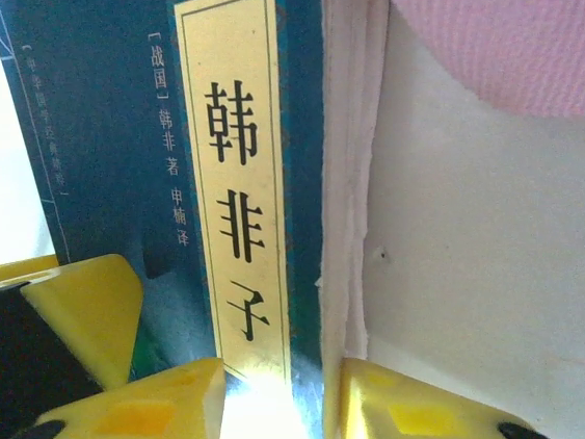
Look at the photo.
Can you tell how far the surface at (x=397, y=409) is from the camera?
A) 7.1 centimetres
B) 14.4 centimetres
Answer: A) 7.1 centimetres
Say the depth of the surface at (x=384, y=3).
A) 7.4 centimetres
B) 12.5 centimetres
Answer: A) 7.4 centimetres
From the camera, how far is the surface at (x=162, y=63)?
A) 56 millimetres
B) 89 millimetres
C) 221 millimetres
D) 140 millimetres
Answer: B) 89 millimetres
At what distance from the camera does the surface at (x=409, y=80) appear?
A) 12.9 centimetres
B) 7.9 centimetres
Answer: B) 7.9 centimetres
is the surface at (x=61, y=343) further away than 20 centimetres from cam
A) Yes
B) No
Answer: B) No
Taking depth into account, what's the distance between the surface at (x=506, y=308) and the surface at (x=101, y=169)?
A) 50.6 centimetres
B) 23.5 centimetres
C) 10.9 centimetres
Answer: C) 10.9 centimetres
